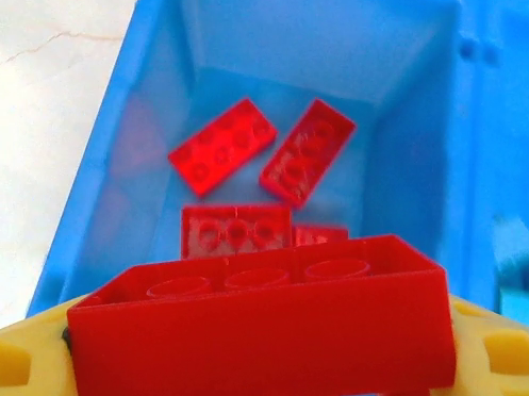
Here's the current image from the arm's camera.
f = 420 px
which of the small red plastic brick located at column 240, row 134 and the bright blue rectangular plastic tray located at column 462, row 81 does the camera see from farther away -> The small red plastic brick is further.
